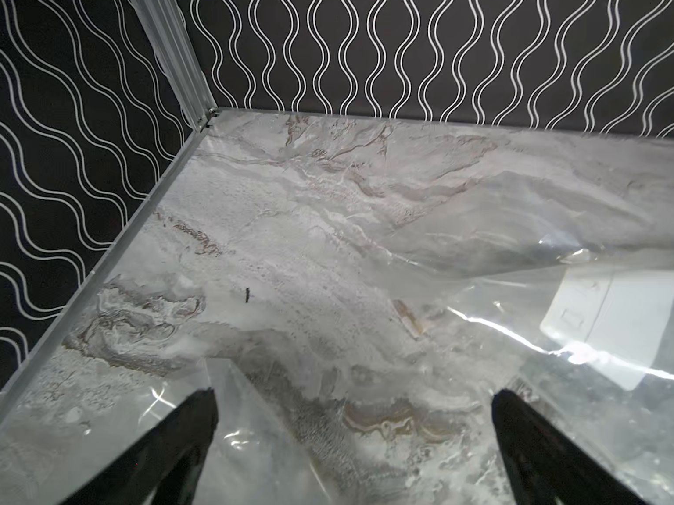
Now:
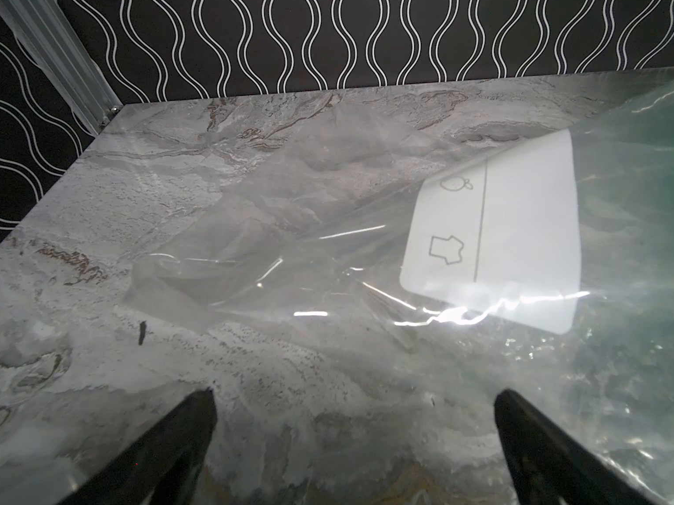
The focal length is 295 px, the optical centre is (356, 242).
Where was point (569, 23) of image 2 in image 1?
[601, 90]
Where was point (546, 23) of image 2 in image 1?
[580, 88]
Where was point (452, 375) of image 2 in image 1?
[440, 358]
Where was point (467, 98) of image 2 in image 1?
[497, 147]
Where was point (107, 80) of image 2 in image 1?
[208, 84]
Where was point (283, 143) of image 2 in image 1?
[343, 166]
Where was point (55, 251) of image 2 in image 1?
[186, 228]
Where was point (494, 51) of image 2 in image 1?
[530, 104]
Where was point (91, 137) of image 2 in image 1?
[191, 130]
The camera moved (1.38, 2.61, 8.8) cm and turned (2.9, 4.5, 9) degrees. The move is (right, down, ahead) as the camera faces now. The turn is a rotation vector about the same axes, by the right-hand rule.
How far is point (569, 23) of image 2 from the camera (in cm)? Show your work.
Same point in image 1: (601, 90)
Lens distortion: small, but non-square pixels can throw off triangulation
Depth ≈ 36.0 cm
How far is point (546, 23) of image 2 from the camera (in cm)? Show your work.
Same point in image 1: (580, 88)
Lens distortion: small, but non-square pixels can throw off triangulation
Depth ≈ 35.9 cm
